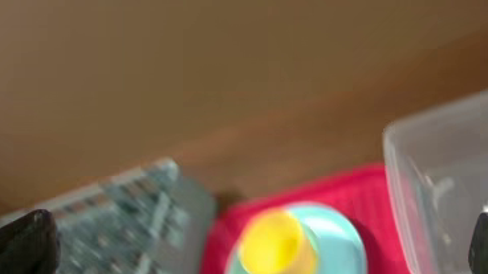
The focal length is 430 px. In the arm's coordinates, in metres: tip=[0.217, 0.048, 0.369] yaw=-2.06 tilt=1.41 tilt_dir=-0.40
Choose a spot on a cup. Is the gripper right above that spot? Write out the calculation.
Cup: pixel (277, 254)
Spot straight below the gripper: below the image
Gap right in the image ≈ -0.148 m
Gap up in the image ≈ 0.202 m
Image right, in the arm's axes = (cos(yaw), sin(yaw)) = (cos(-2.06), sin(-2.06)) = (-0.470, -0.883)
Image up, in the arm's axes = (-sin(yaw), cos(yaw)) = (0.883, -0.470)
Move = gap right × image right + gap up × image up = -0.148 × (-0.470, -0.883) + 0.202 × (0.883, -0.470) = (0.248, 0.036) m
Goal = tip + move = (0.217, 0.048) + (0.248, 0.036) = (0.465, 0.084) m
Length of the move = √(0.248² + 0.036²) = 0.251 m
Lined up (within 0.02 m)? 0.251 ≥ 0.02, so no
